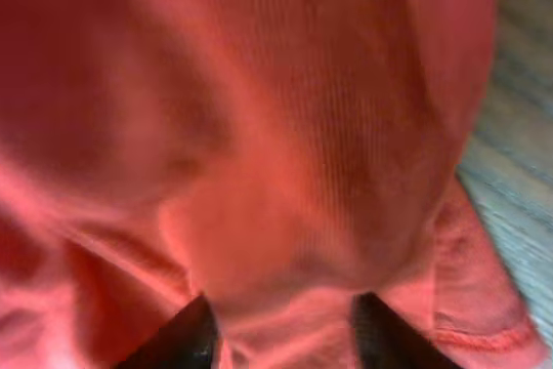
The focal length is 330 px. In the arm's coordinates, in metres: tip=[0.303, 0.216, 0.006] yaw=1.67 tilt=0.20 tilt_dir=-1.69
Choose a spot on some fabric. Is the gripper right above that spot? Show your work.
Fabric: at (213, 141)
Going straight down, the gripper lands at: (288, 298)
Gap right in the image ≈ -0.021 m
Gap up in the image ≈ 0.045 m
Image right, in the arm's axes = (cos(yaw), sin(yaw)) = (cos(1.67), sin(1.67)) = (-0.099, 0.995)
Image up, in the arm's axes = (-sin(yaw), cos(yaw)) = (-0.995, -0.099)
Move = gap right * image right + gap up * image up = -0.021 * (-0.099, 0.995) + 0.045 * (-0.995, -0.099) = (-0.043, -0.025) m
New position = tip + move = (0.303, 0.216) + (-0.043, -0.025) = (0.260, 0.191) m
Length of the move = sqrt((-0.043)^2 + (-0.025)^2) = 0.050 m
Lined up (within 0.02 m)? 0.050 >= 0.02, so no
